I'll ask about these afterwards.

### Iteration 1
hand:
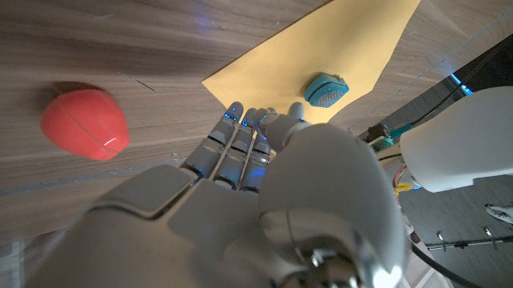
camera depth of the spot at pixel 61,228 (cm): 42
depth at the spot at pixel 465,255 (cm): 207
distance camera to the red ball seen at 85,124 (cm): 15
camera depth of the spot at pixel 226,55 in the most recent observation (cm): 20
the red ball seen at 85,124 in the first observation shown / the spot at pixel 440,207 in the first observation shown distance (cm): 310

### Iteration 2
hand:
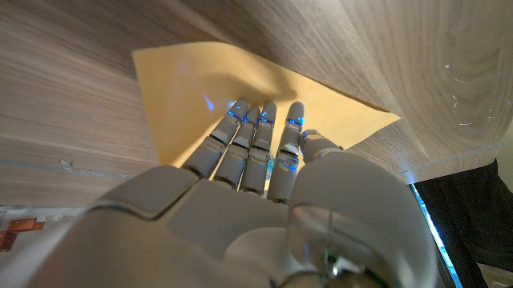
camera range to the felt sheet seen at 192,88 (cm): 13
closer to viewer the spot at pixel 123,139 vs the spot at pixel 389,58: spot at pixel 389,58
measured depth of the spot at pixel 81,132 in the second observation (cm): 15
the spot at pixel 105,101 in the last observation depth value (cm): 13
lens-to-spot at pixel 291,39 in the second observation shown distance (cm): 11
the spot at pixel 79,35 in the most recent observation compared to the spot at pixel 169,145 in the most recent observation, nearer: spot at pixel 79,35 in the most recent observation
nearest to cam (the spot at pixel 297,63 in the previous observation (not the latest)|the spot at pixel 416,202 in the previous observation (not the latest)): spot at pixel 297,63 in the previous observation (not the latest)
